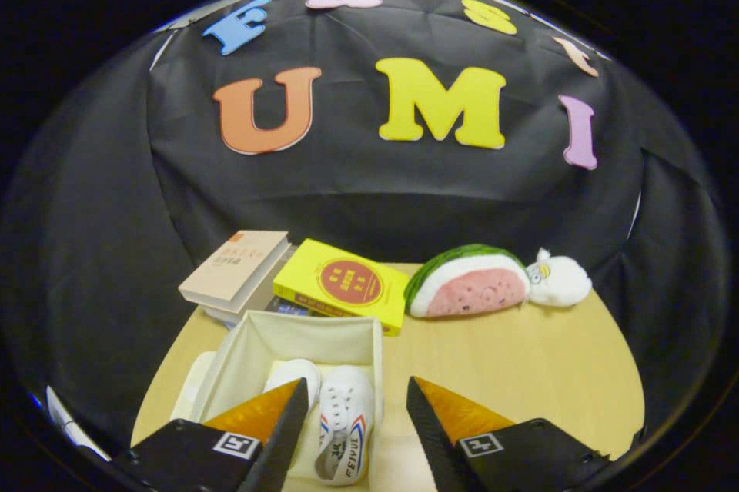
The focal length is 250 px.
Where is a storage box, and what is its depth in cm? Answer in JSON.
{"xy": [270, 340], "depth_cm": 29.9}
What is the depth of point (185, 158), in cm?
48.9
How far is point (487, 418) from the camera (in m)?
0.087
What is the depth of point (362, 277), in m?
0.417
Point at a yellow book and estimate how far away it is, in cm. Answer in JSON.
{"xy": [329, 280], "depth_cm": 39.0}
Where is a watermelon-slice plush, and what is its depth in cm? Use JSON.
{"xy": [472, 280], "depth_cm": 36.1}
